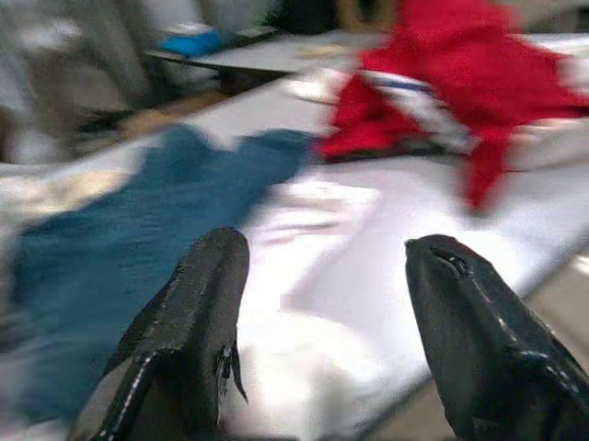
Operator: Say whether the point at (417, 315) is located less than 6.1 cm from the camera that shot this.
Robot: No
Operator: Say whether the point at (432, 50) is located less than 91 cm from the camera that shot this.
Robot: Yes
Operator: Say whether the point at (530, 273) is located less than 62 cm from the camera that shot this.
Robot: Yes
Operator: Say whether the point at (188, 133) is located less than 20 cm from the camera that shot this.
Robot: No
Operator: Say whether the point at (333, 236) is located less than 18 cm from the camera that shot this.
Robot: No
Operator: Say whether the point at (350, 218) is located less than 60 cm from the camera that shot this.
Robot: Yes
